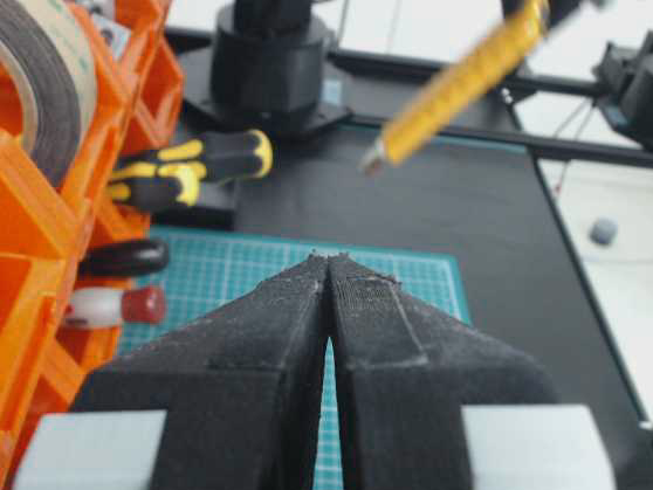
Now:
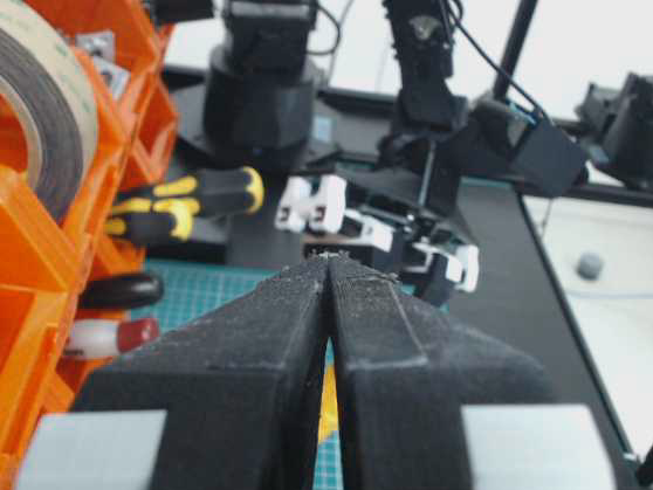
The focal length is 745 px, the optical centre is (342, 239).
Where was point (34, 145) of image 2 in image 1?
[29, 106]
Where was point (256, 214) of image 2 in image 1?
[265, 178]
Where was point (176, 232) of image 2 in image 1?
[182, 197]
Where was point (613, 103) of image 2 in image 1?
[632, 62]
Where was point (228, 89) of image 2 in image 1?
[236, 51]
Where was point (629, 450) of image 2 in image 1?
[645, 419]
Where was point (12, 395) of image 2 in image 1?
[7, 368]
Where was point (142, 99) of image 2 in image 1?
[144, 59]
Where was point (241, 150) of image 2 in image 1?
[250, 113]
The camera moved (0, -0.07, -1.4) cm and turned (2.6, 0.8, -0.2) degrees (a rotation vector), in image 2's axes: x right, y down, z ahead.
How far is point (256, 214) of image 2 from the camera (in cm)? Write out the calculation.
Same point in image 1: (265, 178)
Lens distortion: small
With the camera's turn undone = (265, 178) rotated by (-2.6, -0.8, 0.2) degrees = (255, 212)
Parallax in y = 212 − 214 = -2 px, too small to triangulate
Estimated depth ≈ 74.2 cm
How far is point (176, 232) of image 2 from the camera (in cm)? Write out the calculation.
Same point in image 1: (182, 197)
Lens distortion: small
With the camera's turn undone = (182, 197) rotated by (-2.6, -0.8, 0.2) degrees = (171, 230)
Parallax in x = 171 − 176 = -5 px, too small to triangulate
Estimated depth ≈ 43.3 cm
